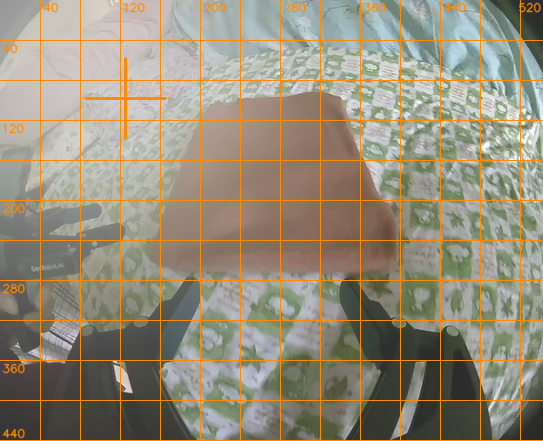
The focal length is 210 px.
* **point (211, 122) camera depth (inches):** 11
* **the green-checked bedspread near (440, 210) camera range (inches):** 7
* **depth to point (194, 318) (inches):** 7
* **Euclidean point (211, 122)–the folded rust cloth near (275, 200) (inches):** 7
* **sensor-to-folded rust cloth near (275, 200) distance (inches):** 8
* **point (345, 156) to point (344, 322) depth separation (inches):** 2
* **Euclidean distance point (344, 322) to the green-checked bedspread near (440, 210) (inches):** 6
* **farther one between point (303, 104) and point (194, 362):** point (303, 104)
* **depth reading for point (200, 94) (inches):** 18
